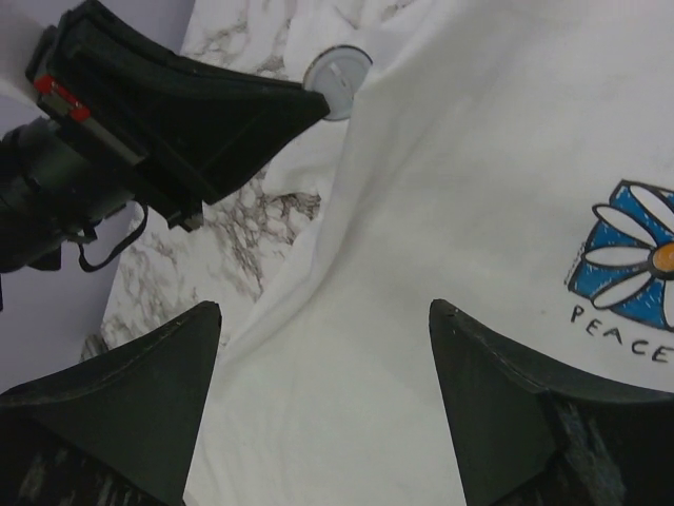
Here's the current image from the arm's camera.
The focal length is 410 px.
1. Within 43 mm, is the end effector aimed at the brooch at [337, 72]? Write 1 for yes and 0 for no.
1
2. Which way to the shirt at [453, 211] from the tool tip, left or right? Use a full sentence.
To grasp the shirt at [453, 211], the jaws have to slide right.
3. Approach-axis distance from fingertips to the shirt at [453, 211], please. (in millimetres) Use a full sentence.
Depth-wise, along the approach, the shirt at [453, 211] lies in front of the fingers by 128 mm.
